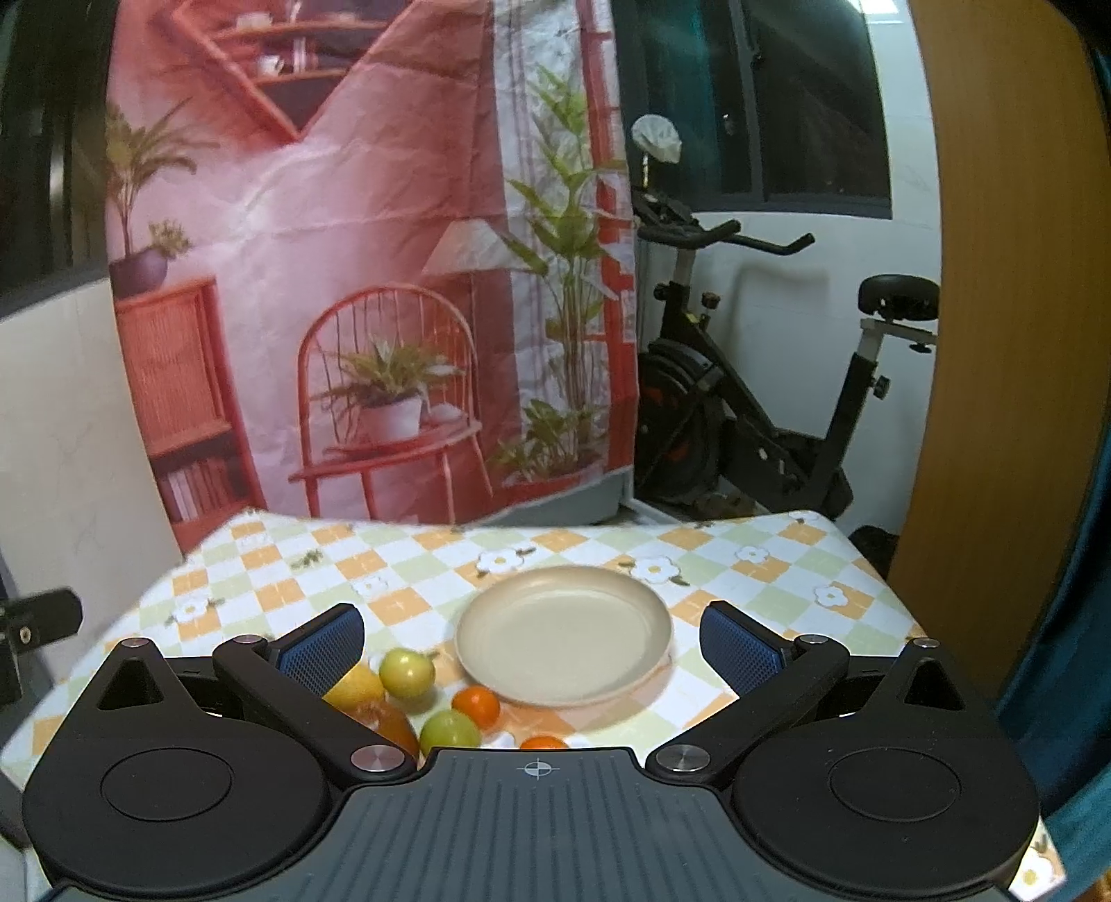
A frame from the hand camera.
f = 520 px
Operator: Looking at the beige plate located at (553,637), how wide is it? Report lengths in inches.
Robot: Roughly 7.6 in.
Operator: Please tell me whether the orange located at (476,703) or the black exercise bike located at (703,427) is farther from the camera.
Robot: The black exercise bike is deeper.
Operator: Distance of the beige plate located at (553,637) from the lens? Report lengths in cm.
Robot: 47.0 cm or so.
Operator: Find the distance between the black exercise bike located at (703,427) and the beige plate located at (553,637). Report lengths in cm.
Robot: About 107.4 cm, straight-line.
